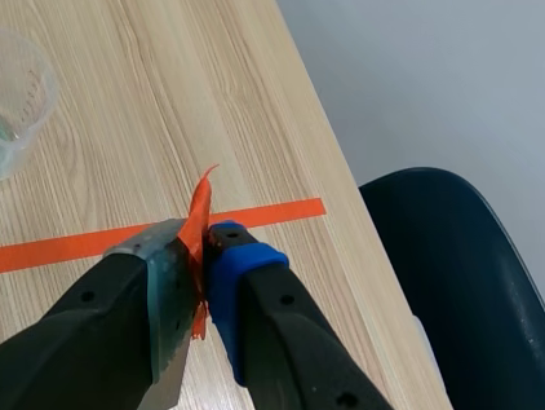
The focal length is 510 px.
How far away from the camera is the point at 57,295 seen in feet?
1.21

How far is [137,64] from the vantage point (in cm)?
50.4

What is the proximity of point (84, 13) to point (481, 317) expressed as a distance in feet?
1.73

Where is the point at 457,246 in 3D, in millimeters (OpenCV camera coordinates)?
(211, 48, 584)

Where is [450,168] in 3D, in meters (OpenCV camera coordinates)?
(0.427, -0.086, 1.242)

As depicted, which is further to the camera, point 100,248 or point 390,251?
point 390,251

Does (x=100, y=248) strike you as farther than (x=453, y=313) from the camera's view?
No

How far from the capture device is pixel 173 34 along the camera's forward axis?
0.55 meters

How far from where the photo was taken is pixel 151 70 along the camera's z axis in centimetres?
51.0

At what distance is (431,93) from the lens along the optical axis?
1.08m

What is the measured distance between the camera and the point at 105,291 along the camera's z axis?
9.0 centimetres

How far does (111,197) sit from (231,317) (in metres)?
0.35

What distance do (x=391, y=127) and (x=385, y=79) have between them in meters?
0.14

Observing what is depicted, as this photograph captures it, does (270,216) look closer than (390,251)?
Yes

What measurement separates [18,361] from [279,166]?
48.7cm

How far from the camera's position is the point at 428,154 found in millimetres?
1223

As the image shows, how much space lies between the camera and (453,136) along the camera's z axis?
1162 mm

